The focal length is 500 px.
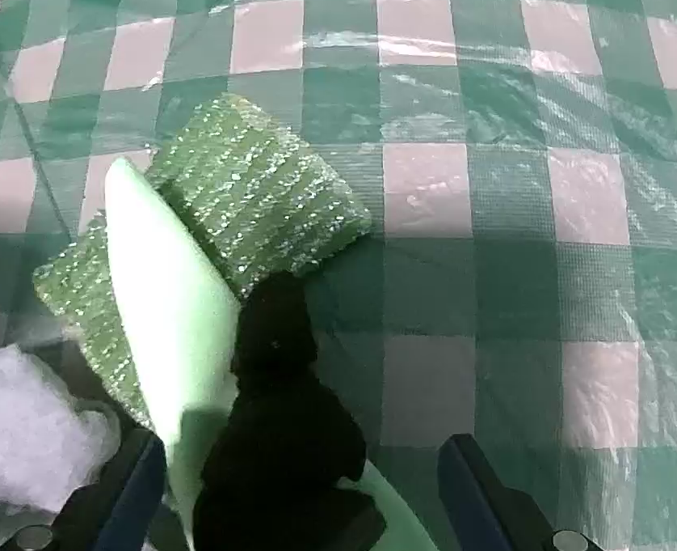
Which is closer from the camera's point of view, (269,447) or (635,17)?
(269,447)

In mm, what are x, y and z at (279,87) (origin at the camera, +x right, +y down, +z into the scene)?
(-21, -72, 182)

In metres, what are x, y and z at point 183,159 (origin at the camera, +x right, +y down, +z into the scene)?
(-0.054, -0.041, 0.166)

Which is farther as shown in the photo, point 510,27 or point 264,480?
point 510,27

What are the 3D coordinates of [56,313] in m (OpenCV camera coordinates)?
(-0.101, 0.012, 0.159)

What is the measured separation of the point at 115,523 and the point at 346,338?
3.78 inches

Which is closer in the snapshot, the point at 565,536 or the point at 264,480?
the point at 565,536

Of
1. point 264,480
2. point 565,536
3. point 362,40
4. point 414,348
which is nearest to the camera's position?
point 565,536

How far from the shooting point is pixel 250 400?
130mm

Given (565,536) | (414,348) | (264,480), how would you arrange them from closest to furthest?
(565,536) < (264,480) < (414,348)

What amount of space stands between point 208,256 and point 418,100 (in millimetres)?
94

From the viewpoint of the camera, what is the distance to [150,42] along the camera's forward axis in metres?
0.192

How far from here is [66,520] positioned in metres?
0.072

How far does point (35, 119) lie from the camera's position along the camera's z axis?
0.621ft

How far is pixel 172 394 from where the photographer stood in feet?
0.453

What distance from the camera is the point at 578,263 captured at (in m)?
0.157

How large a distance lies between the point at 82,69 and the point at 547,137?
0.650 feet

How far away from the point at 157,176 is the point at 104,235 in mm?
28

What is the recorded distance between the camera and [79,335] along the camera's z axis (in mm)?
157

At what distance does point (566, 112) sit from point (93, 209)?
0.607ft

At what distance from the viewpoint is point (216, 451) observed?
0.123 metres

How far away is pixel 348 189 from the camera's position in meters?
0.166

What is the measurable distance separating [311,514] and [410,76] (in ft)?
0.498
